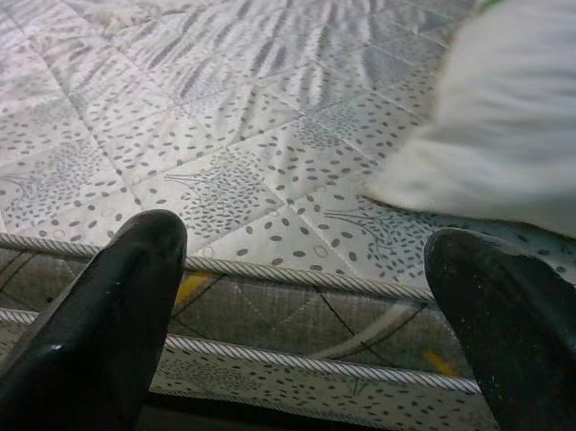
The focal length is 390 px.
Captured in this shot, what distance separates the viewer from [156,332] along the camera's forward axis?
8.3cm

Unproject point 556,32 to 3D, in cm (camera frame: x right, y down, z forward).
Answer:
(16.3, -11.1, 23.4)

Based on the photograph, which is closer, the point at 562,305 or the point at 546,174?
the point at 562,305

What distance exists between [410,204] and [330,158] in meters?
0.089

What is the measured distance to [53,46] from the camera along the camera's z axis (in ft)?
1.817

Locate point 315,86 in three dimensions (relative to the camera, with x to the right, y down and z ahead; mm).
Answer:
(32, -152, 453)

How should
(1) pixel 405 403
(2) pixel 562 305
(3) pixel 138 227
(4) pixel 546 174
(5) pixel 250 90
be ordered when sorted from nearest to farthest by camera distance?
(2) pixel 562 305 < (3) pixel 138 227 < (4) pixel 546 174 < (1) pixel 405 403 < (5) pixel 250 90

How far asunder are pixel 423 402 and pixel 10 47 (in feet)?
2.279

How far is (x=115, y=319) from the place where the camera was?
6.2 centimetres

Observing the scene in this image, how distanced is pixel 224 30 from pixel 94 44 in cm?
19.0

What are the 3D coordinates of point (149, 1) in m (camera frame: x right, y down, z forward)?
(-0.247, -0.382, 0.680)

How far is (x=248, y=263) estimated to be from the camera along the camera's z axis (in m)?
0.272

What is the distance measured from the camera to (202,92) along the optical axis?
447mm

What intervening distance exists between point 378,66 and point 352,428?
0.424 meters

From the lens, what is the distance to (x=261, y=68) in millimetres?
488

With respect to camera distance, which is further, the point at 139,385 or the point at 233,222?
the point at 233,222

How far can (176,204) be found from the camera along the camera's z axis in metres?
0.317

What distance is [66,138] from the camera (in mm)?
387

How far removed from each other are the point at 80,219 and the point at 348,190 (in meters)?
0.220

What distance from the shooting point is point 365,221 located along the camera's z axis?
302 millimetres

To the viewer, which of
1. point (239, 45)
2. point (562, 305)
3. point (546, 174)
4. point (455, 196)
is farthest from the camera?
point (239, 45)
